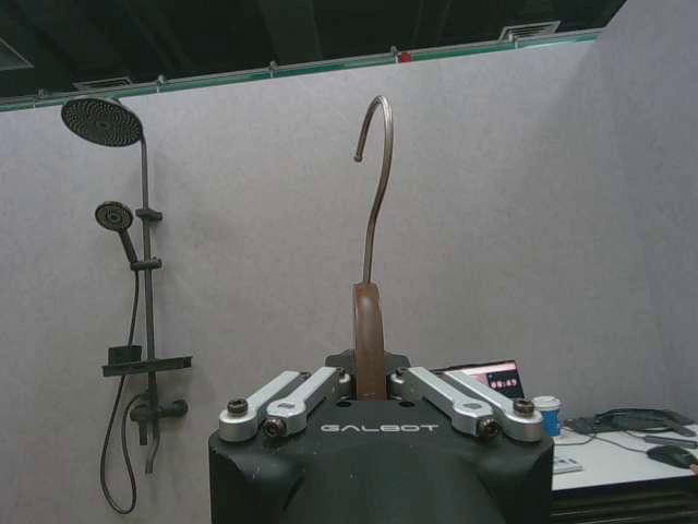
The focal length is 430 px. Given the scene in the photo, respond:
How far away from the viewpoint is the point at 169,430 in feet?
4.902

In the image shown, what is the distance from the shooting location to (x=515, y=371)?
4.349 ft

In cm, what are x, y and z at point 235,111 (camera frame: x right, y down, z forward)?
(-42.5, -59.7, 166.6)

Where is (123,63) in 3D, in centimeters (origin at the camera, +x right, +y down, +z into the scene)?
(-196.1, -179.0, 377.9)

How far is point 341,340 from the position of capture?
1.519 meters

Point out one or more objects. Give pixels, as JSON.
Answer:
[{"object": "metal hook", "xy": [388, 150]}]

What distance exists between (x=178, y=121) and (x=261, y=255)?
639 mm

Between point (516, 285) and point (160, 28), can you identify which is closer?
point (516, 285)

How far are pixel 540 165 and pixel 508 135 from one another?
6.38 inches

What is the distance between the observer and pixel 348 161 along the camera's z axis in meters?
1.566

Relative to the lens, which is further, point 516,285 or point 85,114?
point 516,285

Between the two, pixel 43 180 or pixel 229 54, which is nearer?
pixel 43 180

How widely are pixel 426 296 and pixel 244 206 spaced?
75.2 centimetres

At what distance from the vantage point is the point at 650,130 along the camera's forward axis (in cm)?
142.7

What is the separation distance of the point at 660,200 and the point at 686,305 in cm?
35.2

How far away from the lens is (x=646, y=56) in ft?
4.652

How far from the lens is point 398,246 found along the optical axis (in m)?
1.564

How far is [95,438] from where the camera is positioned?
1.499 metres
